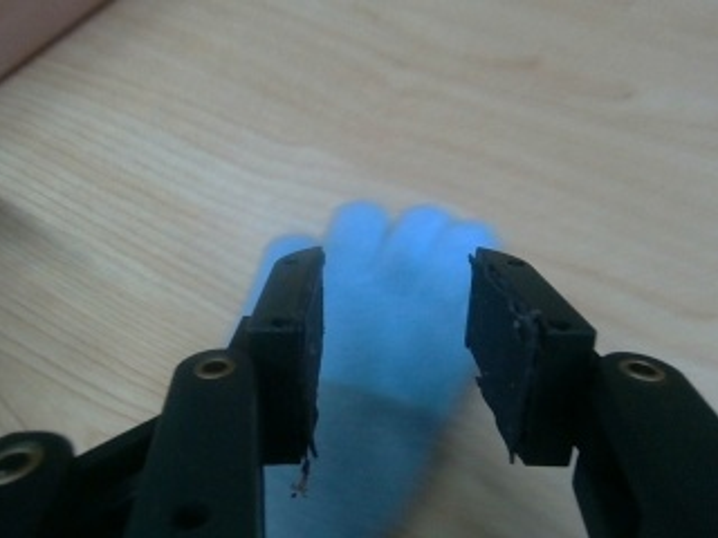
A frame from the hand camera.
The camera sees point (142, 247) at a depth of 17.9 cm.
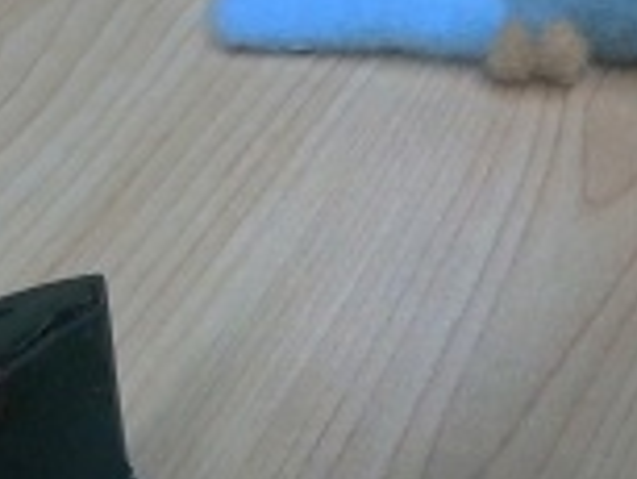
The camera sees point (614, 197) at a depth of 14.7 cm.
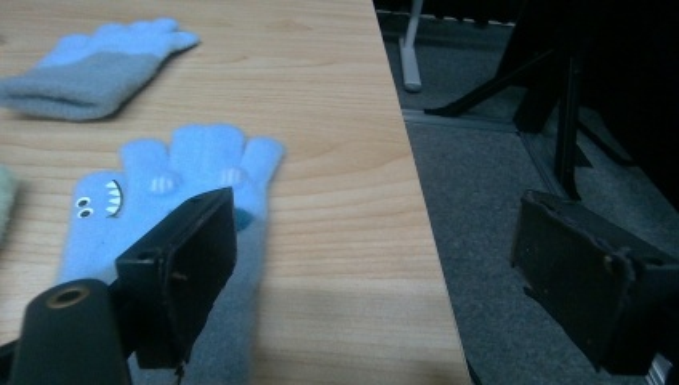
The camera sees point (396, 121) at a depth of 21.6 cm.
